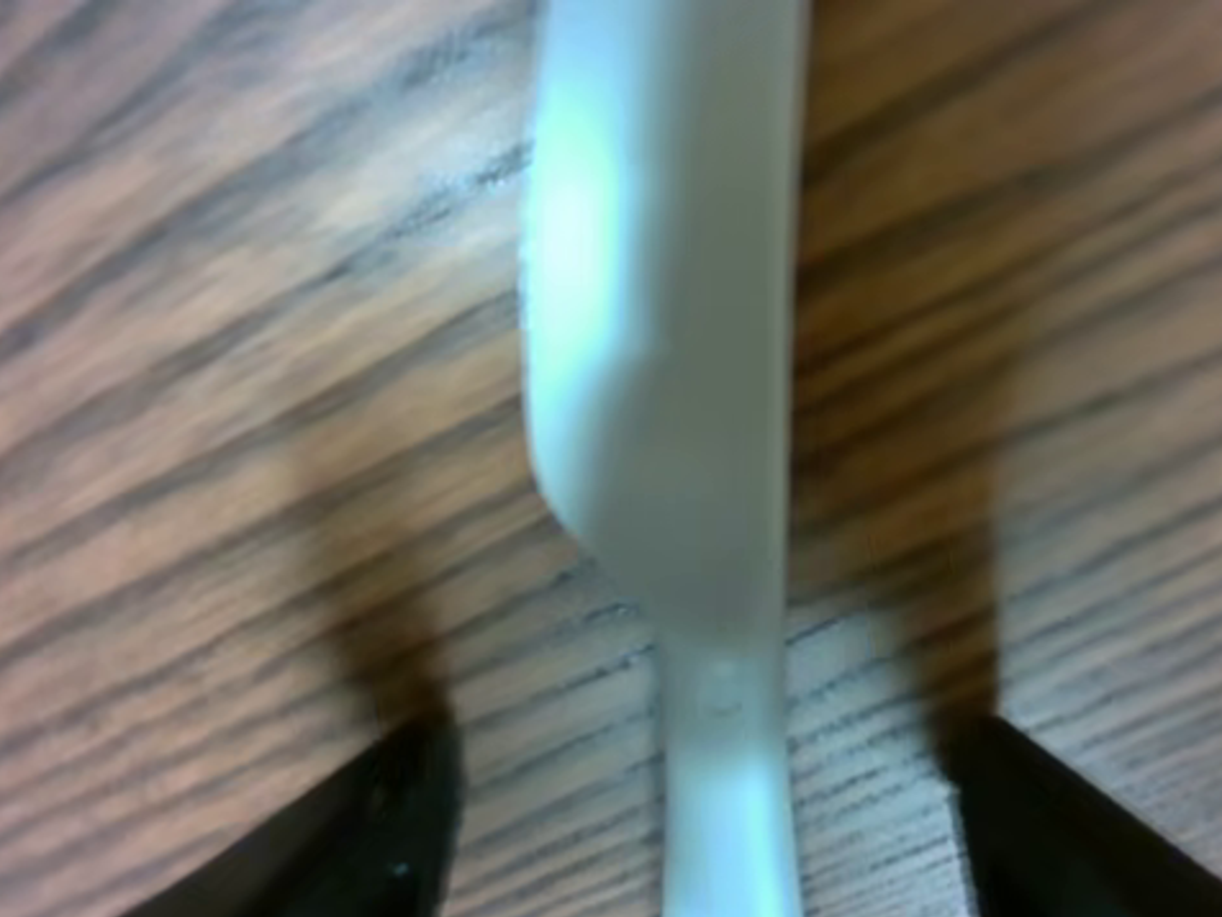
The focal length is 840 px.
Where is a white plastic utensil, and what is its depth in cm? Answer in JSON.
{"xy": [663, 175], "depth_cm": 6.4}
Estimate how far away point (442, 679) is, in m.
0.09
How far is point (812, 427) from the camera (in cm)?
7.8
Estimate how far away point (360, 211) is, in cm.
6.9
